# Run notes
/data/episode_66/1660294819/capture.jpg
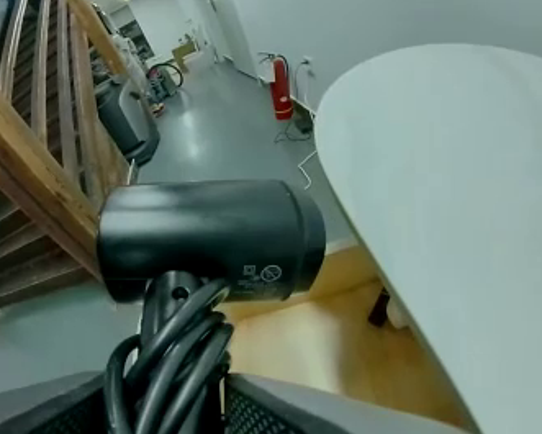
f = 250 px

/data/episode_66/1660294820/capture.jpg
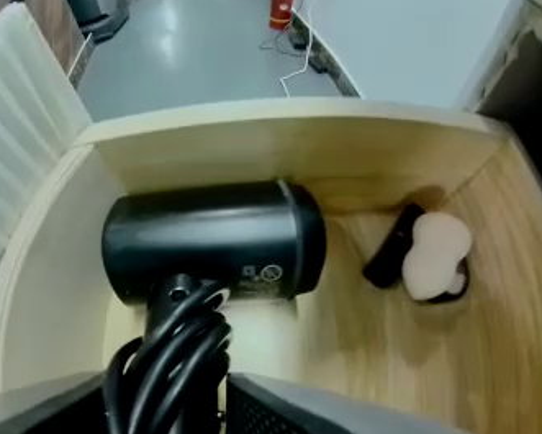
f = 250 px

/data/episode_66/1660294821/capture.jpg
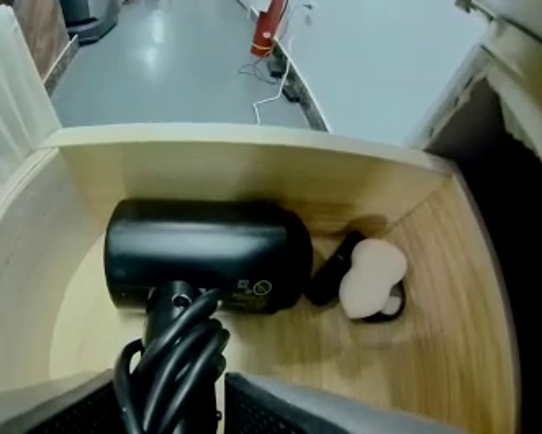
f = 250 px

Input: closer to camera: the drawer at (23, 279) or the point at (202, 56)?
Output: the drawer at (23, 279)
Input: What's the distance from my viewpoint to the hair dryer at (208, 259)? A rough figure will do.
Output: 120 mm
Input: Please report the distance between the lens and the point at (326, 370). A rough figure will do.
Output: 175 mm
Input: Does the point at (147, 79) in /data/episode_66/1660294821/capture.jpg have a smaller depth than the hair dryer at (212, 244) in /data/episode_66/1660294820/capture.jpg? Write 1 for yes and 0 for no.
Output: 0
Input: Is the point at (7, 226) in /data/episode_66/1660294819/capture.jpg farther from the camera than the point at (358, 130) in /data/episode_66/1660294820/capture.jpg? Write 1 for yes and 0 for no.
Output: 1
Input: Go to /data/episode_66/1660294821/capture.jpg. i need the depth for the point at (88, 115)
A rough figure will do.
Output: 908 mm
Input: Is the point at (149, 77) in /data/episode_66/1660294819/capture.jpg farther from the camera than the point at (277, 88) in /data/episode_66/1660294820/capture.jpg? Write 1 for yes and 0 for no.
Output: 1
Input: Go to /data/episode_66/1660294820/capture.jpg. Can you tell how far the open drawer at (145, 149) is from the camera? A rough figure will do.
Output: 118 mm
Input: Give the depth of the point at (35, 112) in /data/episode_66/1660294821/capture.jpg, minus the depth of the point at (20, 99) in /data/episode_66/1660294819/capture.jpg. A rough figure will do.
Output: -1165 mm
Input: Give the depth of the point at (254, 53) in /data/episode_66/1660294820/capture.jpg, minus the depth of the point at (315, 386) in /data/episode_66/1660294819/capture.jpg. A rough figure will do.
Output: 1003 mm
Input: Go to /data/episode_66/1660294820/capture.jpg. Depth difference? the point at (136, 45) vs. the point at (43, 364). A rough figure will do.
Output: 1195 mm
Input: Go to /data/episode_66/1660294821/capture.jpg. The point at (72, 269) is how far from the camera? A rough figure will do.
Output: 146 mm
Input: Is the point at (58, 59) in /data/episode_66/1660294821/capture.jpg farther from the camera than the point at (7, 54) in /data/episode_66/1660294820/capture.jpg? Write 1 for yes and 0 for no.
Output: 1
